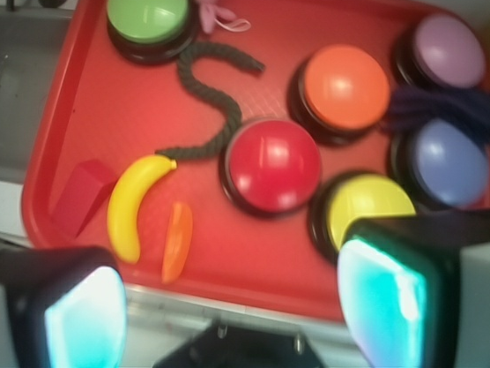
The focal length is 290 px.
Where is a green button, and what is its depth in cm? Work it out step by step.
Pixel: (148, 2)
Edge pixels: (107, 7), (188, 7)
Apparent size = 188 − 107 = 81 px
Physical size ≈ 7.1 cm
Distance from the camera = focal length × physical size / apparent size = 290 × 7.1 / 81 = 25.4 cm
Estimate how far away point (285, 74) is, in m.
0.270
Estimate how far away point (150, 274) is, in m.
0.232
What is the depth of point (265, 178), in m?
0.224
